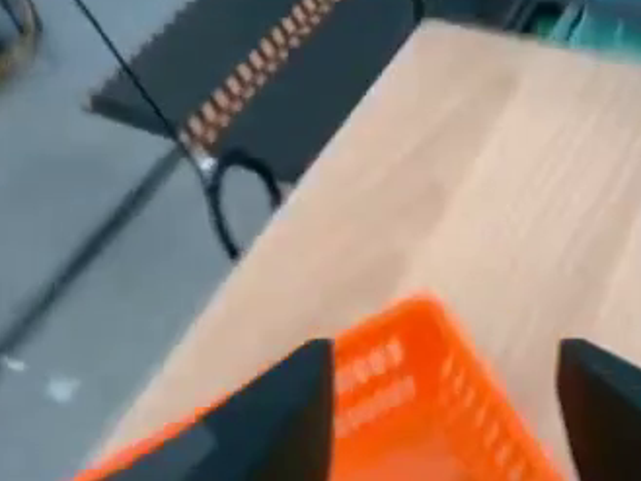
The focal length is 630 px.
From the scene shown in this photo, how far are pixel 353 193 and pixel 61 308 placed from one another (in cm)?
137.8

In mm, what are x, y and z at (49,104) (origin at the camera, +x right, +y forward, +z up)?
(-821, 2040, 416)

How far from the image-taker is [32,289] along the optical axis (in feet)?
5.24

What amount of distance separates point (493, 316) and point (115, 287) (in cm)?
139.7

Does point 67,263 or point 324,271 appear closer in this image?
point 324,271

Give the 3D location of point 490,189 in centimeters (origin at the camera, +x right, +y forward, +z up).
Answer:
(8.2, 29.8, 2.4)

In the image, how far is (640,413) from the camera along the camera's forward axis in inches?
2.82

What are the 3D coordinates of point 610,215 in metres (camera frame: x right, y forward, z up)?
(0.132, 0.274, 0.012)

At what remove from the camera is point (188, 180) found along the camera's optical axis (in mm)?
1706

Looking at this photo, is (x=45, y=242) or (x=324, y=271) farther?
(x=45, y=242)

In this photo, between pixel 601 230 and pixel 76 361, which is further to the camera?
pixel 76 361

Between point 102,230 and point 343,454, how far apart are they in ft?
4.99

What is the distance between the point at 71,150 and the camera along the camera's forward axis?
188.6 cm

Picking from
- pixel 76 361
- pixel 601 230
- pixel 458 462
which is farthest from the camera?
pixel 76 361

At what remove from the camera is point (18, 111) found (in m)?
2.05

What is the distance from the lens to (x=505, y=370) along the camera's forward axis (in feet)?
0.80

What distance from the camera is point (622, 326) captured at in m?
0.24

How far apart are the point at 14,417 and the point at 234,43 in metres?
0.90

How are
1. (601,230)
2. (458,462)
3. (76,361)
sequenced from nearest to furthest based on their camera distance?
(458,462), (601,230), (76,361)

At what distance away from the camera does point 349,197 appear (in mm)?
315

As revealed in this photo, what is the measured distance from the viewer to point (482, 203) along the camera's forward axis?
0.29m

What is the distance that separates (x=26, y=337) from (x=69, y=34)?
3.963ft

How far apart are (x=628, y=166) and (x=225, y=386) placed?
210 mm
